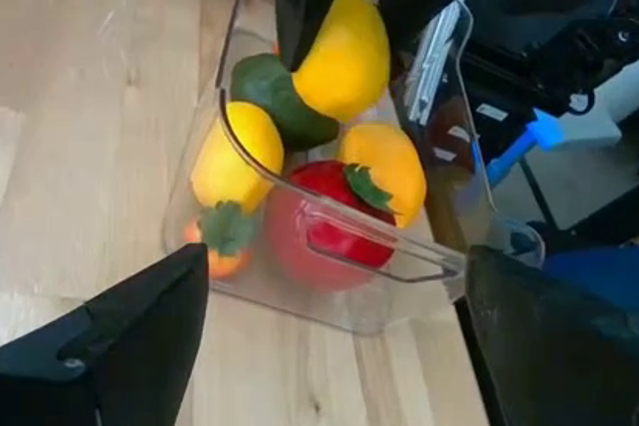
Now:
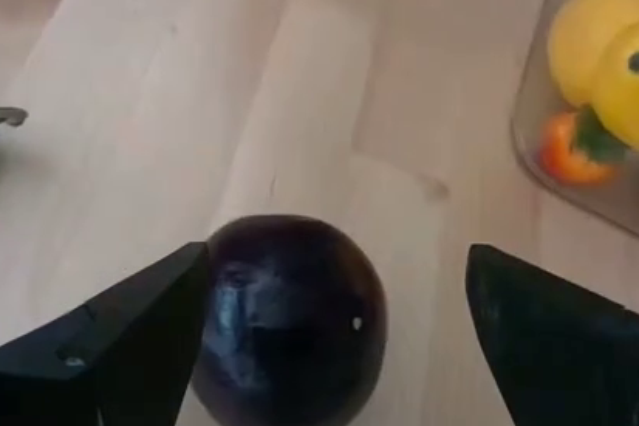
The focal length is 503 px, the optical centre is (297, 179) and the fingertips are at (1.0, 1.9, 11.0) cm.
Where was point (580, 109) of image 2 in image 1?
[213, 208]
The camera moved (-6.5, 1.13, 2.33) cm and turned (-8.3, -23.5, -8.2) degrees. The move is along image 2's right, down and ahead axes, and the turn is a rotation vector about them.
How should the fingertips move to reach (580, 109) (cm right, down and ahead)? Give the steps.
Same point in image 1: (213, 208)
Lens distortion: small
Corrected for the turn = (213, 208) rotated by (8.3, 23.5, 8.2) degrees = (424, 137)
Shift in x = 424 − 580 = -156 px
Pixels from centre = 424 − 297 = 127 px
Depth = (focal length × move right − pixels from centre × move ahead) / shift = (503 × (-6.5) − 127 × 2.33) / (-156) = (-3269.5 − 295.91) / (-156) = -3565.41 / (-156) = 22.9 cm
Right of the camera ≈ 13.1 cm
Down from the camera ≈ -3.2 cm
Offset = (right, down, depth) − fingertips = (13.1, -3.2, 22.9) − (1.0, 1.9, 11.0) = (12.1, -5.1, 11.9) cm
Is that point where the fingertips would close? no
